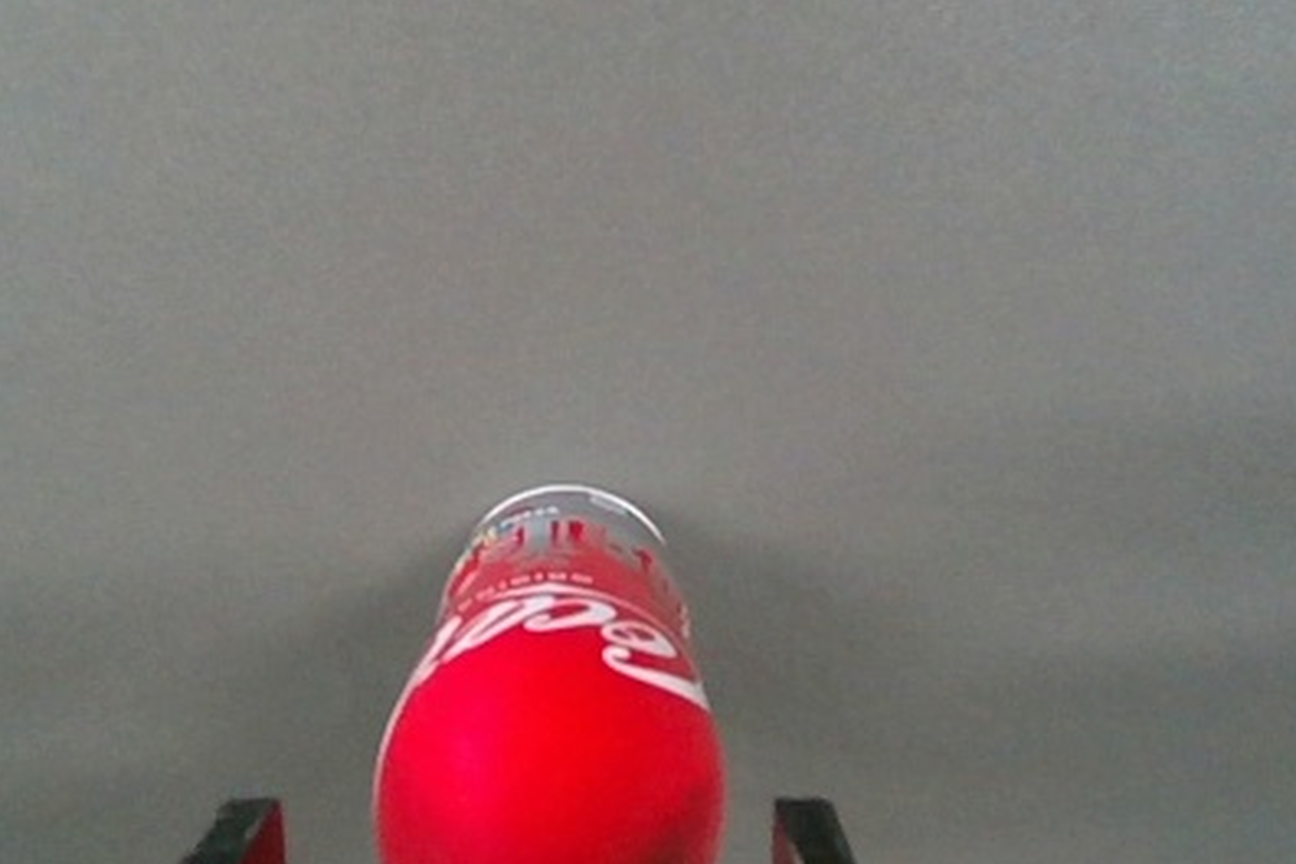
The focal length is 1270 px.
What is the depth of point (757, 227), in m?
0.282
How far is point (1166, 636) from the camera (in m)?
0.297
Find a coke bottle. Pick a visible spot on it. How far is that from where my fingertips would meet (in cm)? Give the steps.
Where the fingertips would meet: pixel (511, 854), depth: about 15.5 cm
Coke bottle: pixel (548, 862), depth: about 14.3 cm
Forward = object depth - fingertip depth = 14.3 - 15.5 = -1.2 cm
Right of the fingertips: about 0.5 cm
Down from the fingertips: about -0.3 cm
Distance = sqrt(forward^2 + right^2 + down^2) = sqrt((-1.2)^2 + 0.5^2 + (-0.3)^2) = 1.3 cm
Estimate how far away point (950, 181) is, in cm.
28.2
